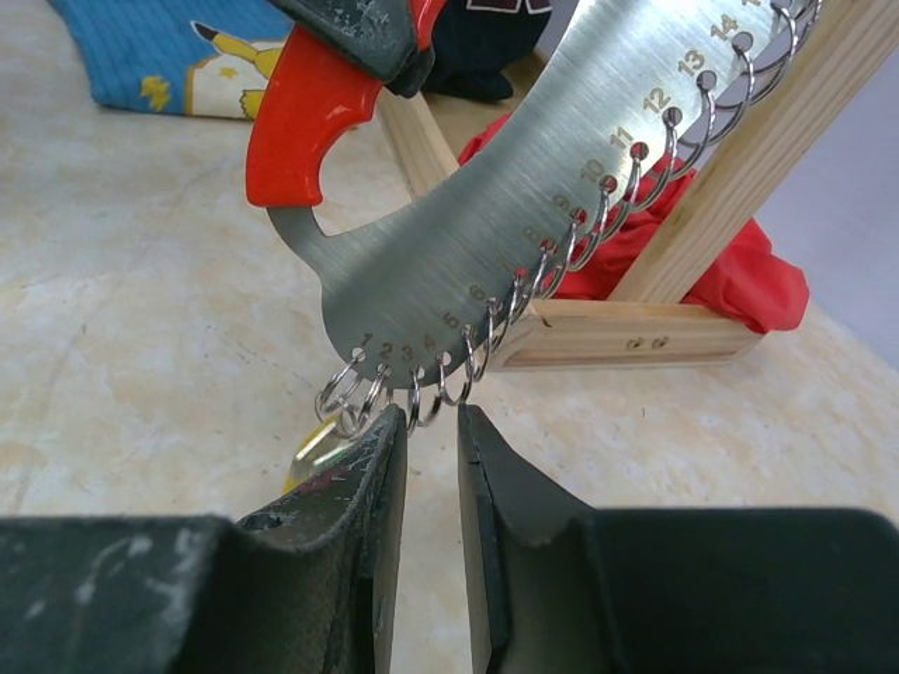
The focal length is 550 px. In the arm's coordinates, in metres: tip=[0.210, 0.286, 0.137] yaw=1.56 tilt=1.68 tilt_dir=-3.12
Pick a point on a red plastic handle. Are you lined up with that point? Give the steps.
Red plastic handle: pixel (316, 97)
Spot straight below the gripper: (339, 597)
Error right in the picture ≈ -0.049 m
Error up in the picture ≈ 0.043 m
Picture right, in the arm's axes = (cos(yaw), sin(yaw)) = (cos(1.56), sin(1.56)) = (0.011, 1.000)
Picture up, in the arm's axes = (-sin(yaw), cos(yaw)) = (-1.000, 0.011)
Move = error right × picture right + error up × picture up = -0.049 × (0.011, 1.000) + 0.043 × (-1.000, 0.011) = (-0.044, -0.049) m
Target = tip + move = (0.210, 0.286) + (-0.044, -0.049) = (0.166, 0.237) m
Distance to move = √((-0.044)² + (-0.049)²) = 0.066 m
Lined up (within 0.02 m)? 0.066 ≥ 0.02, so no
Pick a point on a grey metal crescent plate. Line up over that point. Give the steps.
Grey metal crescent plate: pixel (408, 277)
Spot straight below the gripper: (339, 597)
Error right in the picture ≈ -0.016 m (measured in the arm's xy plane; from this camera angle, the point appears right of the landing spot)
Error up in the picture ≈ 0.021 m
Picture right, in the arm's axes = (cos(yaw), sin(yaw)) = (cos(1.56), sin(1.56)) = (0.011, 1.000)
Picture up, in the arm's axes = (-sin(yaw), cos(yaw)) = (-1.000, 0.011)
Move = error right × picture right + error up × picture up = -0.016 × (0.011, 1.000) + 0.021 × (-1.000, 0.011) = (-0.021, -0.016) m
Target = tip + move = (0.210, 0.286) + (-0.021, -0.016) = (0.189, 0.270) m
Distance to move = √((-0.021)² + (-0.016)²) = 0.026 m
Lined up to begin with (within 0.02 m)? 0.026 ≥ 0.02, so no
